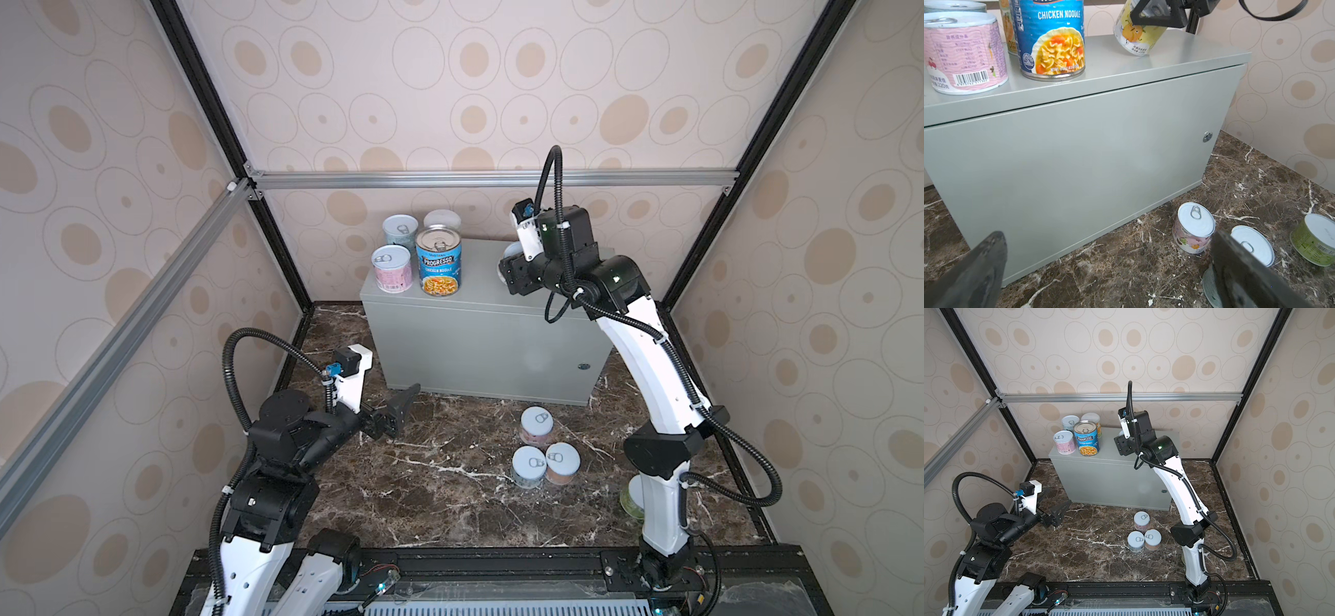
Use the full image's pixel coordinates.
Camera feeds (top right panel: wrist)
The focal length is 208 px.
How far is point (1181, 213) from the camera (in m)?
0.448
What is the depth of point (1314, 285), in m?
0.403
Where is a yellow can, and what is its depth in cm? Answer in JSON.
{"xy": [1137, 37], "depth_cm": 31.6}
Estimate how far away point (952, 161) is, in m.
0.228
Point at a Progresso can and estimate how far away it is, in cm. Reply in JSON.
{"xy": [1054, 18], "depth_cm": 21.5}
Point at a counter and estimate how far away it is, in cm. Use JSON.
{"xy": [1099, 273], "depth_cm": 40.4}
